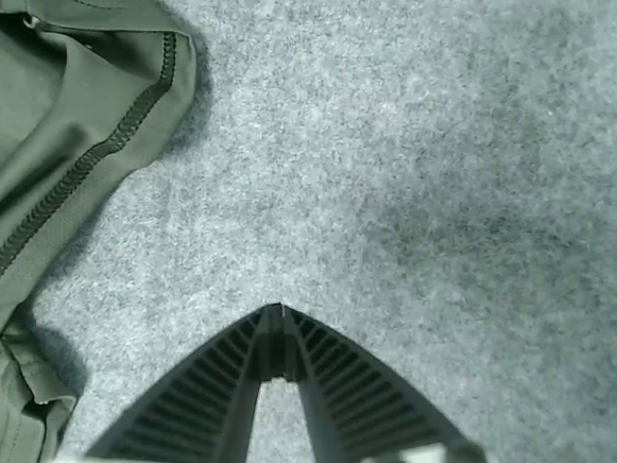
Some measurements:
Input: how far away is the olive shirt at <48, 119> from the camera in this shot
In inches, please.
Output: 6.6 inches
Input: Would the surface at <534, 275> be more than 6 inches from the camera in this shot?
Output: yes
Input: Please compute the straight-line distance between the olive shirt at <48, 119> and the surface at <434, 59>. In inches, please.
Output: 5.7 inches
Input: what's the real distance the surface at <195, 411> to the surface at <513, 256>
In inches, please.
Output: 5.5 inches
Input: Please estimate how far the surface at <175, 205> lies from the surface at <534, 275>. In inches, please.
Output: 5.8 inches
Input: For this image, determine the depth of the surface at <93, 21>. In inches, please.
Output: 7.4 inches
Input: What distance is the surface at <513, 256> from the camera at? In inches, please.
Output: 7.3 inches
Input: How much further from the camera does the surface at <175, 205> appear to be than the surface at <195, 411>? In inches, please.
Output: 4.3 inches
